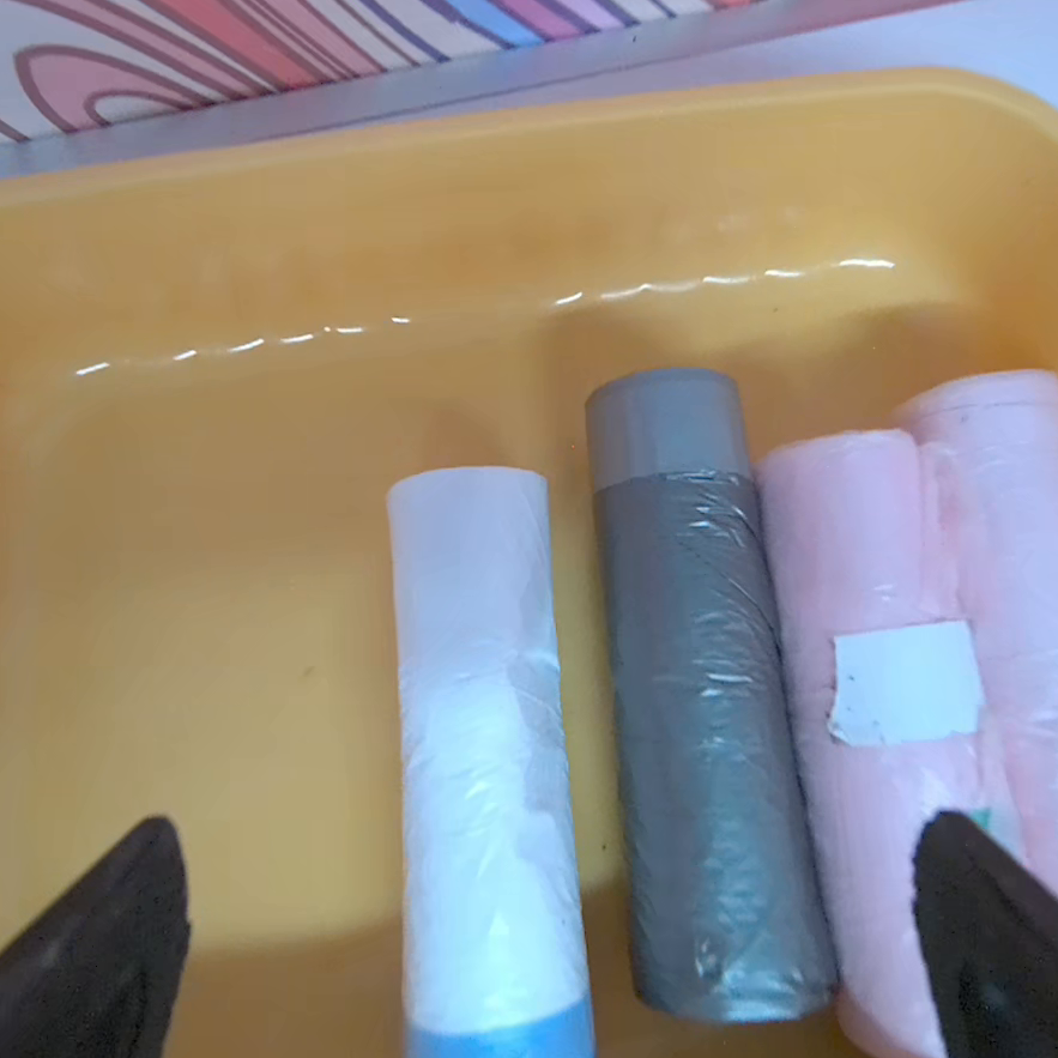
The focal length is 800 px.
A gripper closing on the grey roll at pixel (707,705) needs an opening of about 4.3 centimetres.
In camera coordinates, the orange-yellow storage box at pixel (507,130) has a depth of 21.9 centimetres.
